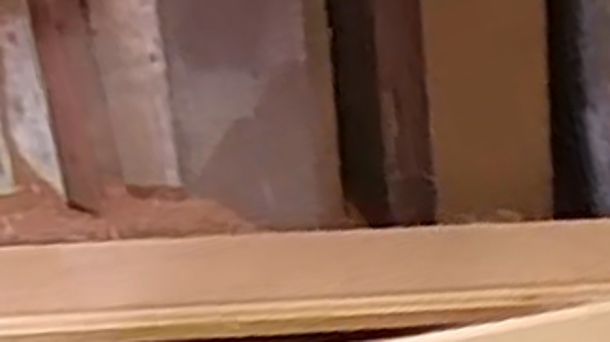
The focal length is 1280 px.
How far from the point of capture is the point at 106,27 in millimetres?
1019

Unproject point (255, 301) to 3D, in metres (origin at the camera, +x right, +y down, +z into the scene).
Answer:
(-0.035, 0.092, 0.910)

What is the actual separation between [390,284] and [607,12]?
0.288 meters

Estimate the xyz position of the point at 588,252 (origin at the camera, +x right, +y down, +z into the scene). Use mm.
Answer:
(213, 61, 997)

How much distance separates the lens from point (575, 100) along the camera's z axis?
43.08 inches

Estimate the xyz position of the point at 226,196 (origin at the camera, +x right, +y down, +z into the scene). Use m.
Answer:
(-0.063, 0.020, 1.026)

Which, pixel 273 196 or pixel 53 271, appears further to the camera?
pixel 273 196

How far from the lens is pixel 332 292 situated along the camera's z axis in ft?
3.055

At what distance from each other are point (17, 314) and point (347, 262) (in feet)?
0.803

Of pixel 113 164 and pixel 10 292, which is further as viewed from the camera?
pixel 113 164

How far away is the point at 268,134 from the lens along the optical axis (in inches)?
40.21

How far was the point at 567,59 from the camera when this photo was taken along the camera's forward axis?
1.077 meters

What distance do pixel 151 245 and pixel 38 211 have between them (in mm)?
97

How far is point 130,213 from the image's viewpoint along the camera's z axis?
3.279 ft

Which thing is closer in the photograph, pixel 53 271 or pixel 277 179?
pixel 53 271

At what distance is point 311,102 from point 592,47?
0.229 metres

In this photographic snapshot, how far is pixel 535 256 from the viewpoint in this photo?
98.4 cm

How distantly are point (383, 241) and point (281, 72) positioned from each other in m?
0.154

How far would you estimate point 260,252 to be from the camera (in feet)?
3.092

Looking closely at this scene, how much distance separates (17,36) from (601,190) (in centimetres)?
50.9

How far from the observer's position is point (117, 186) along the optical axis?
103.3 centimetres
